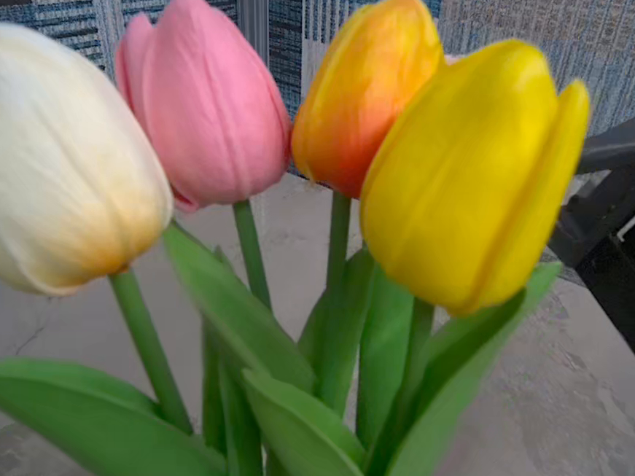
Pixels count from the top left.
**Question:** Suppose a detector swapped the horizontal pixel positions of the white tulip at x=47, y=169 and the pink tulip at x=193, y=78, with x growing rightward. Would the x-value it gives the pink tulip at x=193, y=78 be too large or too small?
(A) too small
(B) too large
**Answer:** A

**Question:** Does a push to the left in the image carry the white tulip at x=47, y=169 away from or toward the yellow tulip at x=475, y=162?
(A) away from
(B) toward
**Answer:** A

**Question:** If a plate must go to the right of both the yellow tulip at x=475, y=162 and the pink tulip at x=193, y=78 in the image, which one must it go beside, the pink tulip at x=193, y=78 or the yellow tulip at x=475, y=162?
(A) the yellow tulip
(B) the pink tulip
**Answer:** A

